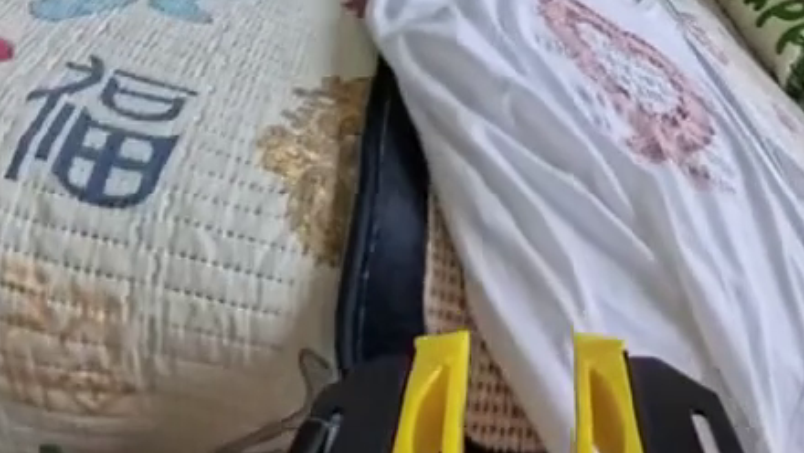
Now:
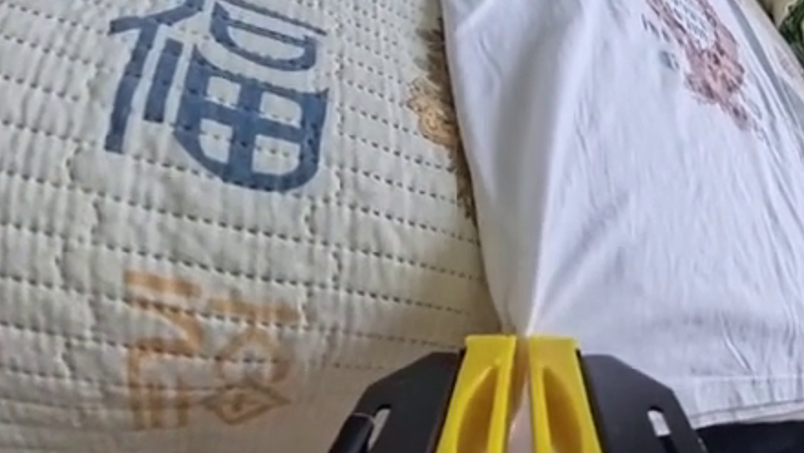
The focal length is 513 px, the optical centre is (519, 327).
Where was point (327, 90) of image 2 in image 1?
[181, 134]
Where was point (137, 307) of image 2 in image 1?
[8, 289]
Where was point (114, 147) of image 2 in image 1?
[11, 176]
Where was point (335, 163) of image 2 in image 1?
[169, 187]
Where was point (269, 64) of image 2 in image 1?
[138, 118]
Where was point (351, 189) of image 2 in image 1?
[179, 206]
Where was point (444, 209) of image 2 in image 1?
[268, 224]
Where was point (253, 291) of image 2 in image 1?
[87, 283]
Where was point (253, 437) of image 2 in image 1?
[115, 424]
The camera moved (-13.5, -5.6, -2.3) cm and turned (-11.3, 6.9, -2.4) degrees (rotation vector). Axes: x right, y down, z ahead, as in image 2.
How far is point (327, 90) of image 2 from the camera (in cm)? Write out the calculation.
Match in image 1: (181, 134)
Lens distortion: too large to triangulate
Depth by eye ~ 23.3 cm
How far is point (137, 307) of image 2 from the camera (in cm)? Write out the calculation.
Match in image 1: (8, 289)
Lens distortion: too large to triangulate
Depth by eye ~ 16.8 cm
